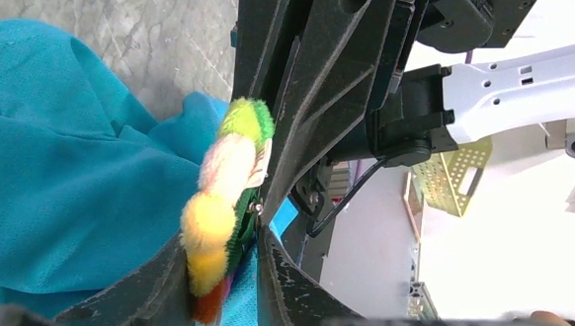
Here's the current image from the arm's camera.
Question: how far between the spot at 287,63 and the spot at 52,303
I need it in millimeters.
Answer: ~124 millimeters

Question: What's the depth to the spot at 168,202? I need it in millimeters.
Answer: ~184 millimeters

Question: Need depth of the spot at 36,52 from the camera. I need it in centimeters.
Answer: ~19.6 centimeters

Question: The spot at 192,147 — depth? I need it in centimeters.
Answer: ~22.8 centimeters

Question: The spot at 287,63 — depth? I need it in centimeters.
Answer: ~14.1 centimeters

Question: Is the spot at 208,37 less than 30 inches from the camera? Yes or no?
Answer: yes

